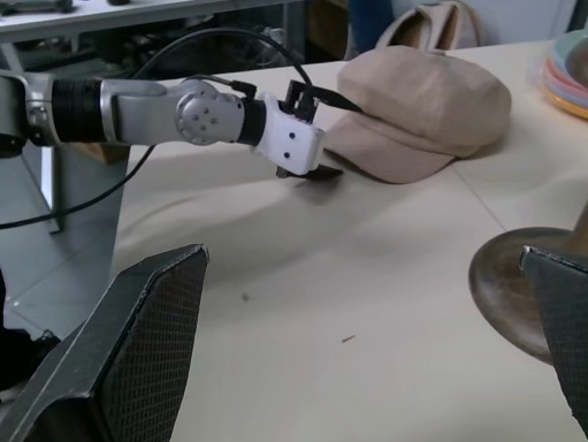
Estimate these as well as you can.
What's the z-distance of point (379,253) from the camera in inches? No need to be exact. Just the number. 16
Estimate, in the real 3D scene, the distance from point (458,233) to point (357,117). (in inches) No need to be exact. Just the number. 8
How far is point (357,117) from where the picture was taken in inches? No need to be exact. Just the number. 21
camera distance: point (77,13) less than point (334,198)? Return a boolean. False
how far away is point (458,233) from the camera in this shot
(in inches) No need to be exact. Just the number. 17
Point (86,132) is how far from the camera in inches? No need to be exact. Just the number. 15
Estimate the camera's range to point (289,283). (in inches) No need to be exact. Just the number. 15
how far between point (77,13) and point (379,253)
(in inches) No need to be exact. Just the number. 52
